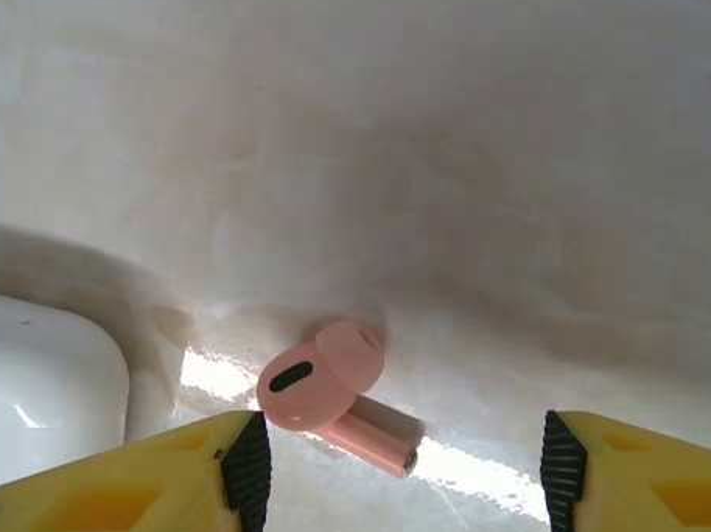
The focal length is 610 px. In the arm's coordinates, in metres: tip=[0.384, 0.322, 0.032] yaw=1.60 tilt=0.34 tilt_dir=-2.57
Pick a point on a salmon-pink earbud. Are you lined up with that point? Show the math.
Salmon-pink earbud: at (329, 391)
Spot straight below the gripper: (426, 384)
Error right in the image ~ -0.016 m
Error up in the image ~ 0.001 m
Image right, in the arm's axes = (cos(yaw), sin(yaw)) = (cos(1.60), sin(1.60)) = (-0.029, 1.000)
Image up, in the arm's axes = (-sin(yaw), cos(yaw)) = (-1.000, -0.029)
Move = error right * image right + error up * image up = -0.016 * (-0.029, 1.000) + 0.001 * (-1.000, -0.029) = (-0.001, -0.016) m
Target = tip + move = (0.384, 0.322) + (-0.001, -0.016) = (0.383, 0.306) m
Length of the move = sqrt((-0.001)**2 + (-0.016)**2) = 0.016 m
Lined up (within 0.02 m)? 0.016 < 0.02, so yes
